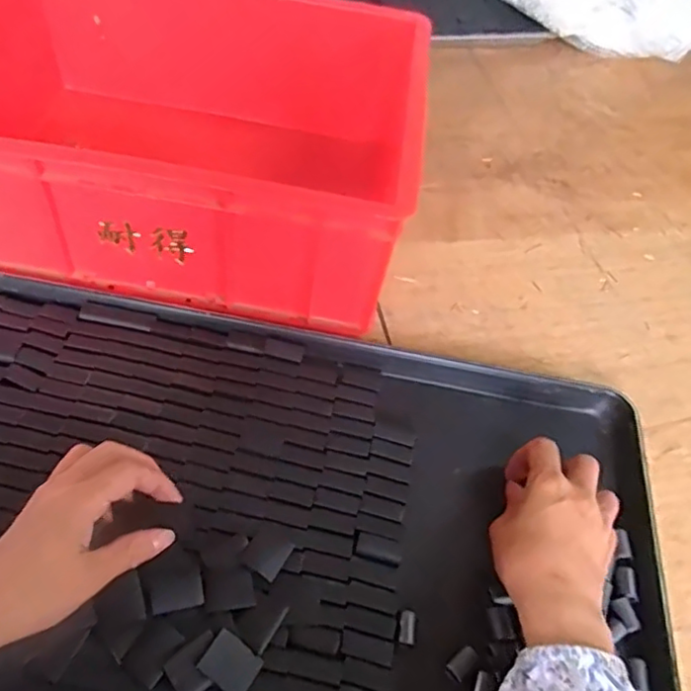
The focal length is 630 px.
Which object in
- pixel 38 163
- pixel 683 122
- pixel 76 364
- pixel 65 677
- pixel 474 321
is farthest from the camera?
pixel 683 122

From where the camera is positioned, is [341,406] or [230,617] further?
[341,406]

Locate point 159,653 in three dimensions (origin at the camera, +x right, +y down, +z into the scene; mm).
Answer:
(-110, 183, 367)

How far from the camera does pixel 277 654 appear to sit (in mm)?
378

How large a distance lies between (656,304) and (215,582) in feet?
1.580

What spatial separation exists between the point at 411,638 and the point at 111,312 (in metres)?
0.343

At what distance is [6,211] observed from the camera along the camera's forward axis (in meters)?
0.488

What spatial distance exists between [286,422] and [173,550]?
125 millimetres

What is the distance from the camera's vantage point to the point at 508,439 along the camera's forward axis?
0.505 metres

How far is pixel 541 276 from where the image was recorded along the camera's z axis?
62.9cm

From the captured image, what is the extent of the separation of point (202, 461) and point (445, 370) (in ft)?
0.692

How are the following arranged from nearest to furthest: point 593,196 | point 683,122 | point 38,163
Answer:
point 38,163 < point 593,196 < point 683,122

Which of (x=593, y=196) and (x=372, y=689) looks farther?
(x=593, y=196)

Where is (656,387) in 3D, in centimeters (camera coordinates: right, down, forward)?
(26.9, 3.6, 56.1)

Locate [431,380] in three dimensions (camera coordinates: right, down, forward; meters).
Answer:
(0.070, 0.029, 0.525)

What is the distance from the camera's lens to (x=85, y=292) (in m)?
0.531

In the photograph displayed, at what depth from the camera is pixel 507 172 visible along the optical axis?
2.403ft

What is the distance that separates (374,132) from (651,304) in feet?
1.109

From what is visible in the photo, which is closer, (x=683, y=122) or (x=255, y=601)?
(x=255, y=601)

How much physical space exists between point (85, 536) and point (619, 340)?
1.564 ft

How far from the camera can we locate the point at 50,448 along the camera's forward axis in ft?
1.449

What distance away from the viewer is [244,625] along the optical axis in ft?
1.247

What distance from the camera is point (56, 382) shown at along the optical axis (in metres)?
0.475
